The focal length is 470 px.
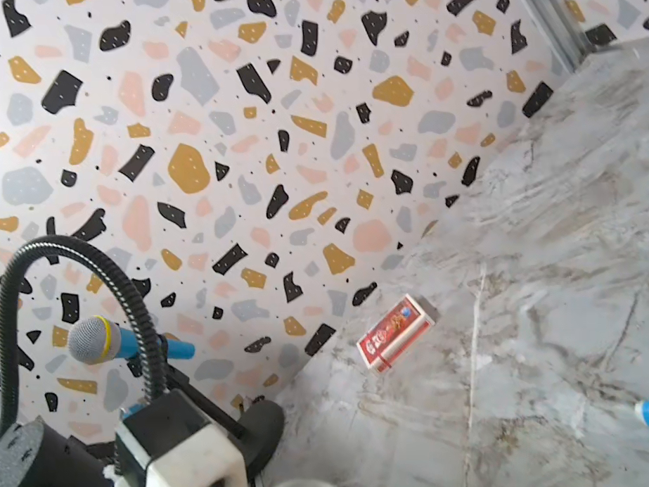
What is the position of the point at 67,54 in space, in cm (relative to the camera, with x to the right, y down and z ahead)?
(-34.1, -23.3, 61.5)

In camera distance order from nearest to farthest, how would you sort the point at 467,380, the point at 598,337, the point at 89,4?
1. the point at 598,337
2. the point at 467,380
3. the point at 89,4

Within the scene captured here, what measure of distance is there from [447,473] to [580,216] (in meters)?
0.277

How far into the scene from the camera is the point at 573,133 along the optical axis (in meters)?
0.604

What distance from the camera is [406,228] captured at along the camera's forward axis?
2.512 feet

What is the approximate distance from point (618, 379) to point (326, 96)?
0.504 meters

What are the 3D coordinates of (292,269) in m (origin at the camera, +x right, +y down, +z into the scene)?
(-0.052, 0.039, 0.736)

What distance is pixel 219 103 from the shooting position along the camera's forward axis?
0.670 metres

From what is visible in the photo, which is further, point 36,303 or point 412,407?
point 36,303

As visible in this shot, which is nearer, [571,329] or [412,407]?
[571,329]

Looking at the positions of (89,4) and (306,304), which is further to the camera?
(306,304)

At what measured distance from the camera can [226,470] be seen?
175 mm

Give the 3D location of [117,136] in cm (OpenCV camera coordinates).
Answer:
(-28.8, -13.9, 64.7)

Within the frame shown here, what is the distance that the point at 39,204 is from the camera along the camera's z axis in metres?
0.637

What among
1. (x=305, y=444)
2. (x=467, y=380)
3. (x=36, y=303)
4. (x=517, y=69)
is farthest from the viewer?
(x=517, y=69)

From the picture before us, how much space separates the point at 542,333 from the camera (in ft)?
1.403

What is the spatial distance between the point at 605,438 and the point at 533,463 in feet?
0.171

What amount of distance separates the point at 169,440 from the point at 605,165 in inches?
20.36

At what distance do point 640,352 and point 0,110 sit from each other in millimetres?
743

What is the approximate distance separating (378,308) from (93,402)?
449mm

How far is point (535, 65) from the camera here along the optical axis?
76.3cm

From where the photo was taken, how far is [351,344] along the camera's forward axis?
0.640m

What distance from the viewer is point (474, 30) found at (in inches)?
28.77
